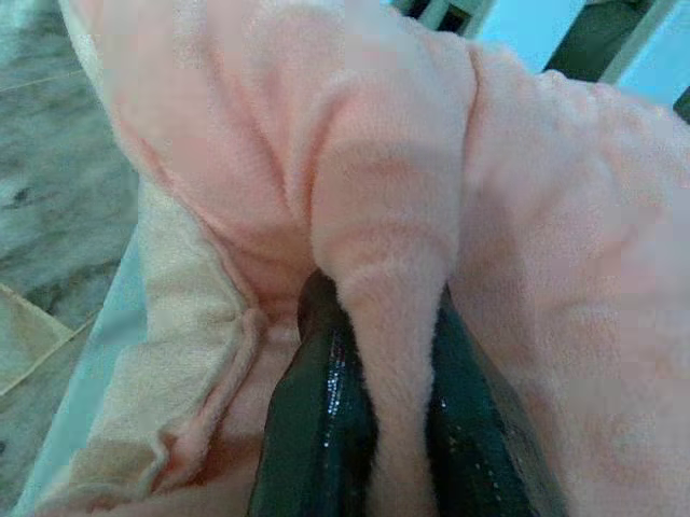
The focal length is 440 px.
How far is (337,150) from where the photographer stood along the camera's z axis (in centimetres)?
7.5

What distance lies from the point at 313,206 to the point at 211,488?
55 mm

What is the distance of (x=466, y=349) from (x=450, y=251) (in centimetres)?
1.6

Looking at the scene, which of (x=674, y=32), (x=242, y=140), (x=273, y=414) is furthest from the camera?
(x=674, y=32)

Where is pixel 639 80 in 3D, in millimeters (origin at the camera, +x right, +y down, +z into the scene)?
(159, -99, 235)

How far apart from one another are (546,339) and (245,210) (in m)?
0.073

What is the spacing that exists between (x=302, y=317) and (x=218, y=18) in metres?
0.066

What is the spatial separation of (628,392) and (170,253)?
0.107m

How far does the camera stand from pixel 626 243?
0.111 meters

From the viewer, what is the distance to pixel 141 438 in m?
0.083

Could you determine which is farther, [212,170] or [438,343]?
[212,170]

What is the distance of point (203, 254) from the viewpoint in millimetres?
103

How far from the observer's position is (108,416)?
0.090 metres

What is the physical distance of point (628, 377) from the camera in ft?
0.301

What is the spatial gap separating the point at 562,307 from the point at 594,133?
0.206ft

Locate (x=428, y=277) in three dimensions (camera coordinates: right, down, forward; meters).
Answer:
(0.011, 0.002, 0.063)

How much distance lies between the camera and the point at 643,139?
0.139 metres

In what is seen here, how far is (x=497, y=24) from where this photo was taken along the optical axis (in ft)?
0.669

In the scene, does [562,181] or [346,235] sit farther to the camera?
[562,181]

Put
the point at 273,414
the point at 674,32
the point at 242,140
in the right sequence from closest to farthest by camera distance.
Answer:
the point at 273,414 → the point at 242,140 → the point at 674,32

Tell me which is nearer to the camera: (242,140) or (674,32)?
(242,140)

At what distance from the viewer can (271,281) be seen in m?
0.104

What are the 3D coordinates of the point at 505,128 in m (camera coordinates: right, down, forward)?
(0.039, -0.033, 0.110)
